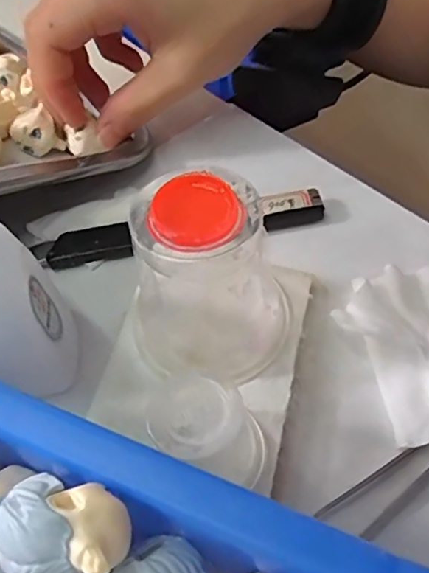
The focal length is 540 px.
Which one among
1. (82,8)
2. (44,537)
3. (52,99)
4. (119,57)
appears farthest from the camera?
(119,57)

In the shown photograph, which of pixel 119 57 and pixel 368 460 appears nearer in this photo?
pixel 368 460

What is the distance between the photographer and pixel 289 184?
0.879 feet

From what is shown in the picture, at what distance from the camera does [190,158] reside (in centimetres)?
28.3

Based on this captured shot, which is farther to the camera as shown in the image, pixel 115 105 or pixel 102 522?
pixel 115 105

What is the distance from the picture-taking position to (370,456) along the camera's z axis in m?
0.182

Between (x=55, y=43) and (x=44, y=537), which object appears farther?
(x=55, y=43)

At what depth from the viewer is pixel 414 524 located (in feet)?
0.552

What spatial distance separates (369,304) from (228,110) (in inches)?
6.05

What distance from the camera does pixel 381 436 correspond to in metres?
0.186

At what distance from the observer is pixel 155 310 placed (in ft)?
0.681

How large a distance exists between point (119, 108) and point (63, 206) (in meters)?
0.052

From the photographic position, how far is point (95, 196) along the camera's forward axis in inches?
10.23

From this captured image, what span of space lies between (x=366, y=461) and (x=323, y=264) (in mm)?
88

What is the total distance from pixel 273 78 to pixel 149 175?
0.300 ft

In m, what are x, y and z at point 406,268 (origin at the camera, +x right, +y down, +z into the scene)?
(0.083, -0.008, 0.229)

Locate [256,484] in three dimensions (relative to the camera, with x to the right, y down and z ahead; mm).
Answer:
(14, 64, 171)

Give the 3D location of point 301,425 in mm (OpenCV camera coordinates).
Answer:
(32, 50, 191)

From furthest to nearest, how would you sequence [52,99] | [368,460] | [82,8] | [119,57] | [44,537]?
1. [119,57]
2. [52,99]
3. [82,8]
4. [368,460]
5. [44,537]

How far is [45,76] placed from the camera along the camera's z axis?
24.3cm

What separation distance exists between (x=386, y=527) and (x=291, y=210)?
0.445ft

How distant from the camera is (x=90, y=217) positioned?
25.0cm

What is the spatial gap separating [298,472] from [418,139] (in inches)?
37.32
